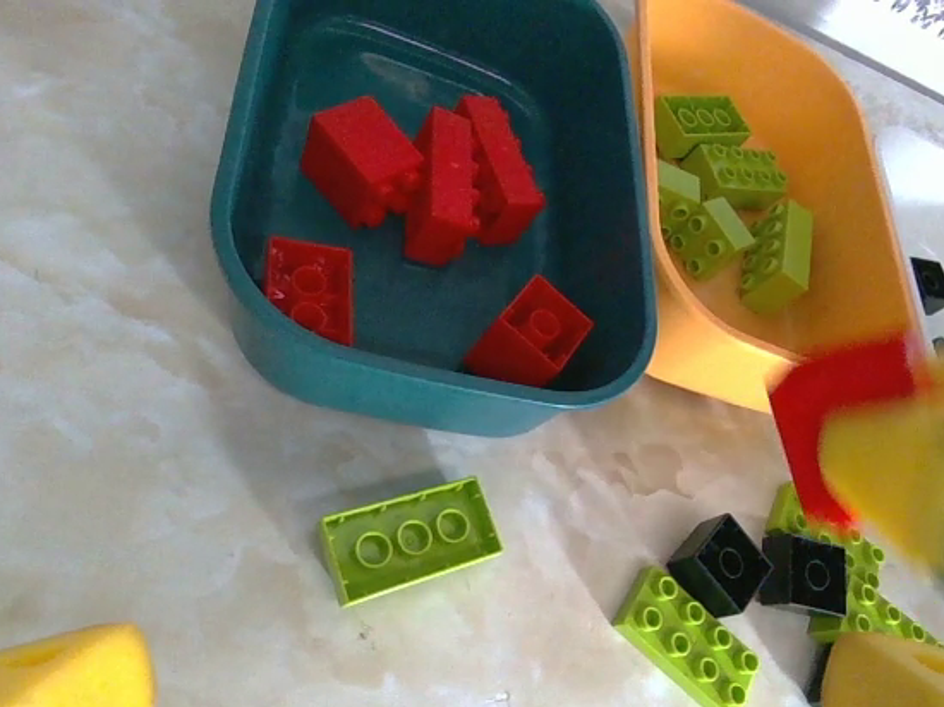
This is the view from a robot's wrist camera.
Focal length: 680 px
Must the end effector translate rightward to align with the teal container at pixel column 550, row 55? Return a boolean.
True
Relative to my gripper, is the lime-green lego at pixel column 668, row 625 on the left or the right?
Right for the lime-green lego at pixel column 668, row 625.
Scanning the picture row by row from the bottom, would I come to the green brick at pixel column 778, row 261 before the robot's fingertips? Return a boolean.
False.
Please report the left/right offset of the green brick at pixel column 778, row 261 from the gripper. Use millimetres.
For the green brick at pixel column 778, row 261: 160mm to the right.
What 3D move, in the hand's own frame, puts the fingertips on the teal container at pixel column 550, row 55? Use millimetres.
Measured from the fingertips in the end effector's frame, the teal container at pixel column 550, row 55 lies 32mm to the right, 88mm up and 332mm forward.
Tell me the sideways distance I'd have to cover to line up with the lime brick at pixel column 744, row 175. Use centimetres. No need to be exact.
From here, 15cm to the right.
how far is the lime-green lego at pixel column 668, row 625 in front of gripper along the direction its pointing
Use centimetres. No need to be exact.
Estimated 14cm.
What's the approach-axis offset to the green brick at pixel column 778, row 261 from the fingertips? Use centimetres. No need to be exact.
30cm more.
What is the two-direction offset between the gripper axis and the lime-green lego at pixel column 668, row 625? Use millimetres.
The sideways and vertical offset from the gripper's axis to the lime-green lego at pixel column 668, row 625 is 74mm to the right and 127mm down.
